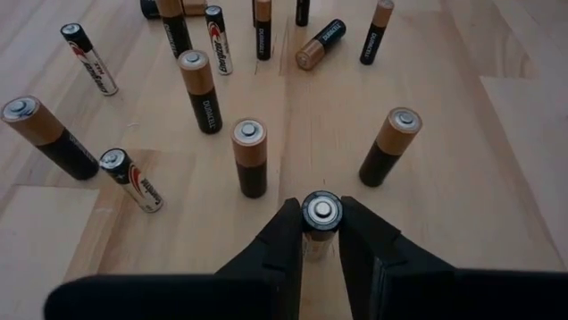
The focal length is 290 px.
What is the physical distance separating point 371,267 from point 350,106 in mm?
139

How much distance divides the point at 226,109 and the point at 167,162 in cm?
4.9

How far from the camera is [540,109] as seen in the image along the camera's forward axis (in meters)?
0.194

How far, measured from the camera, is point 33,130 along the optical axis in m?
0.120

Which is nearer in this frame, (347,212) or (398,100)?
(347,212)

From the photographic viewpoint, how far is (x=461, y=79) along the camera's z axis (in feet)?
0.678

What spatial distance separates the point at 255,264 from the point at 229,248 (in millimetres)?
81

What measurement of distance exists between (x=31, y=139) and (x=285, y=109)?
127 millimetres

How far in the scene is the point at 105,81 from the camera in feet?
0.586

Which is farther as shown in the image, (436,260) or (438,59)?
(438,59)

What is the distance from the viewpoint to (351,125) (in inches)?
7.09

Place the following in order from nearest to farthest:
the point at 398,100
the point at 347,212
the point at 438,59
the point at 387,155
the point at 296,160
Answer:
the point at 347,212 < the point at 387,155 < the point at 296,160 < the point at 398,100 < the point at 438,59

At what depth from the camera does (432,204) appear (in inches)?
6.04

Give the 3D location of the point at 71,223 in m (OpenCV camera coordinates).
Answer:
(-0.105, 0.031, 0.141)

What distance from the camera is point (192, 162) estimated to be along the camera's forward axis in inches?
6.38

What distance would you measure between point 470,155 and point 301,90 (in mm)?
112

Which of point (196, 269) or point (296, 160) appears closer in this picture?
point (196, 269)

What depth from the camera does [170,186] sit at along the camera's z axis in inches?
6.05

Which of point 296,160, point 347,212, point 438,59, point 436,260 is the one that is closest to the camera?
point 436,260

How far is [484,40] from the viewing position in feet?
0.760

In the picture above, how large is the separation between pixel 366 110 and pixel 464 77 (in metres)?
0.085

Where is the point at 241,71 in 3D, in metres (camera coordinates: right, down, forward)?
(-0.030, -0.061, 0.202)

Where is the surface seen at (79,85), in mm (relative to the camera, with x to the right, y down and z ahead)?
(-135, -49, 190)
